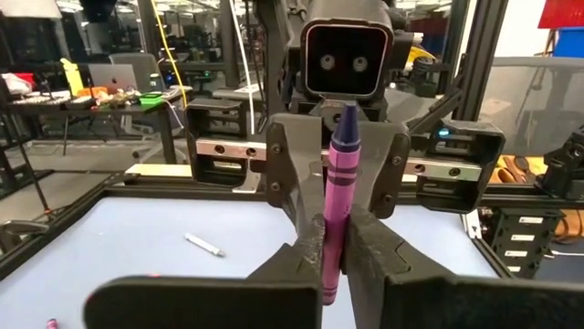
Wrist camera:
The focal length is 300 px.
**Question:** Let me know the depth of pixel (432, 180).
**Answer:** 19.0 cm

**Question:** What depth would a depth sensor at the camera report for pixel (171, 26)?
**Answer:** 332.2 cm

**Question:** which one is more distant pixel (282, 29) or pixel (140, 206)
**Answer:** pixel (140, 206)

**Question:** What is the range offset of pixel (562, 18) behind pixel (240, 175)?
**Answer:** 175.9 cm

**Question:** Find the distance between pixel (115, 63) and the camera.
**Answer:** 210.6 cm

